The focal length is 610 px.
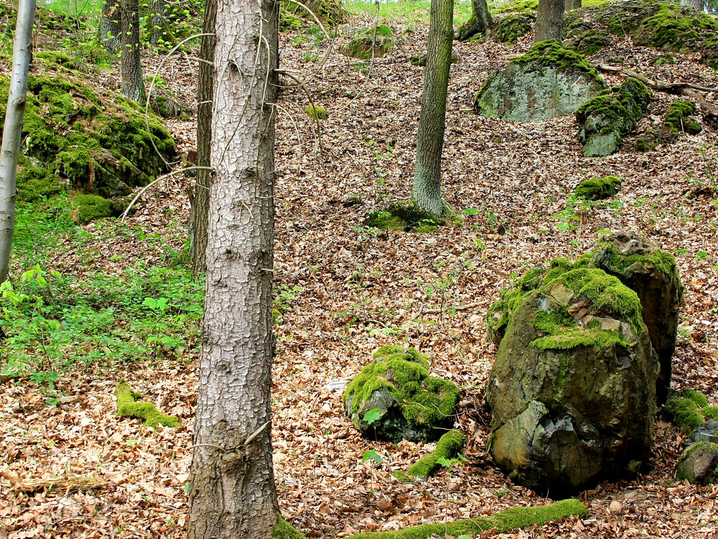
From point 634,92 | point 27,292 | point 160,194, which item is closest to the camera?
point 27,292

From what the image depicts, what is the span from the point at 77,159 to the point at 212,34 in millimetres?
8186

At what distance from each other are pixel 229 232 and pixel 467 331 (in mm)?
4870

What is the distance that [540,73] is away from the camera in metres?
14.5

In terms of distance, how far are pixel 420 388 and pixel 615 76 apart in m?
11.6

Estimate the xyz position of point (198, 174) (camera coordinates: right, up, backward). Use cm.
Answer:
(-224, 132, -836)

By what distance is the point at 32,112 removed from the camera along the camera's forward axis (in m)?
10.2

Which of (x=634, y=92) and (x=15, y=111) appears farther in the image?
(x=634, y=92)

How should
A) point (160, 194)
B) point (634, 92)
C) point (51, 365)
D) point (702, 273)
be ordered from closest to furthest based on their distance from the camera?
1. point (51, 365)
2. point (702, 273)
3. point (160, 194)
4. point (634, 92)

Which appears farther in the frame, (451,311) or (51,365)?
(451,311)

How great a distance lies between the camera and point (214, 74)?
3.56 metres

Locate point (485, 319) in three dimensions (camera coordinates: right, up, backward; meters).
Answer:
(1.62, -0.64, -7.89)

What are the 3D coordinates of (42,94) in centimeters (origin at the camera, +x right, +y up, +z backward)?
(-572, 315, -1074)

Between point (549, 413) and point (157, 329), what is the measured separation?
4477mm

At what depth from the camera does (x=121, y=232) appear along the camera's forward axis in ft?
31.5

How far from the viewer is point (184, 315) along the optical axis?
24.2 ft

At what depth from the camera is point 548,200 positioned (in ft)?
37.5

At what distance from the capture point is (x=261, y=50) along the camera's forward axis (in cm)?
345

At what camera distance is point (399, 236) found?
10.3 metres

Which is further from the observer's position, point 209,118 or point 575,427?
point 209,118

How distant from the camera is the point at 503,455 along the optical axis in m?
5.40

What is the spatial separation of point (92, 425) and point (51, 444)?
1.46 feet

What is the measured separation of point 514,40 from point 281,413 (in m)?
15.2
